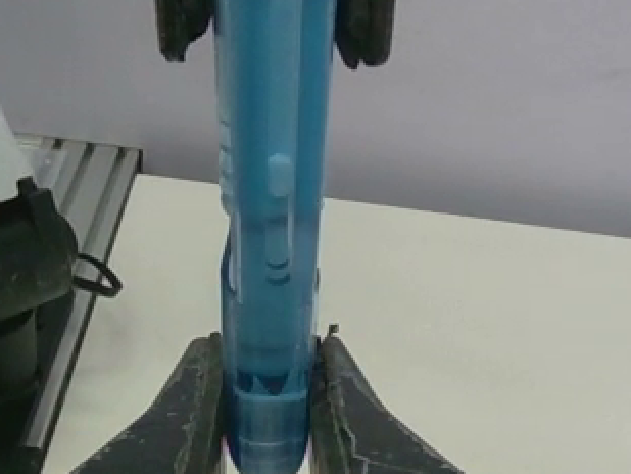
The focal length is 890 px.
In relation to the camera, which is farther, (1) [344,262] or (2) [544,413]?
(1) [344,262]

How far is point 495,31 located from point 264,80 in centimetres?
69.3

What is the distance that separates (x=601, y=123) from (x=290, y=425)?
0.73 meters

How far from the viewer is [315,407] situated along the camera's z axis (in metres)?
0.12

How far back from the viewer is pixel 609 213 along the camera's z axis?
2.801 ft

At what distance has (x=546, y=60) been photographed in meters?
0.77

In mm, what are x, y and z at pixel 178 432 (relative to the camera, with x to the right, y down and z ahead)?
(-15, 22, 99)

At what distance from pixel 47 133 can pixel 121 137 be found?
7.0 cm

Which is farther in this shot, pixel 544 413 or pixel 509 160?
pixel 509 160

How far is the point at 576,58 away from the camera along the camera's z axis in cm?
76.5

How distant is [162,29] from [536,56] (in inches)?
28.02

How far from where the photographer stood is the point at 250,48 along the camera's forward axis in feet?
0.30

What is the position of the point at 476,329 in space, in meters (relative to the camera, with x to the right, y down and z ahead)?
(0.124, 0.072, 0.684)

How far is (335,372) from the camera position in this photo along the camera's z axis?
122 millimetres

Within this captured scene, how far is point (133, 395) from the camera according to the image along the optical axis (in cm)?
57.7

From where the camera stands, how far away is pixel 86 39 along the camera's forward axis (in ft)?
2.51

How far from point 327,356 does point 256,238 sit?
0.098ft

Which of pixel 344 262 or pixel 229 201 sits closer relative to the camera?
pixel 229 201

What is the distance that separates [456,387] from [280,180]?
55.0cm

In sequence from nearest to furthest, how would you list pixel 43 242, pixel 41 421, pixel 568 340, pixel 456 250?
1. pixel 43 242
2. pixel 41 421
3. pixel 568 340
4. pixel 456 250

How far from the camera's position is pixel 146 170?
840 mm

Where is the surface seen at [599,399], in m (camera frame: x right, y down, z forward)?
(0.204, 0.117, 0.643)

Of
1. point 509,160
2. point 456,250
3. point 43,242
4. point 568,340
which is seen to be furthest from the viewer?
point 509,160
